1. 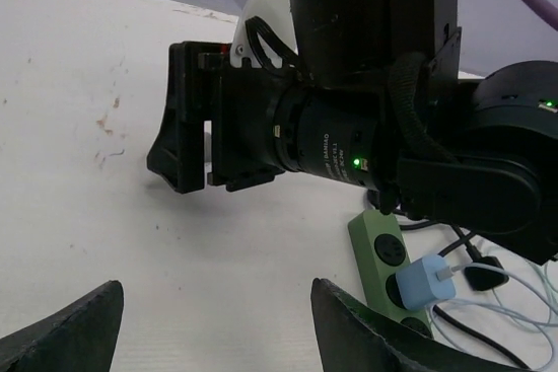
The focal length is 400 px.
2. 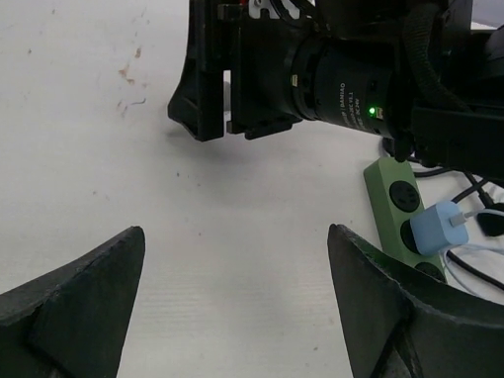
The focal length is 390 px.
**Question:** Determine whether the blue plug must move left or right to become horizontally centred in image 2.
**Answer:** left

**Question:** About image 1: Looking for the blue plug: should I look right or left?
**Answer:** right

